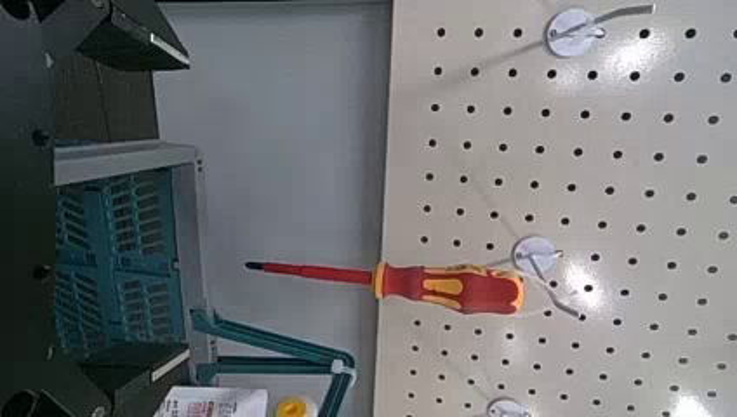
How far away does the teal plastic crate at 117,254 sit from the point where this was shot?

Estimated at 27.7 centimetres.

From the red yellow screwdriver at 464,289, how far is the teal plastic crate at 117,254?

Approximately 25.1 centimetres.

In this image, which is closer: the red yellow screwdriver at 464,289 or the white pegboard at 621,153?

The red yellow screwdriver.

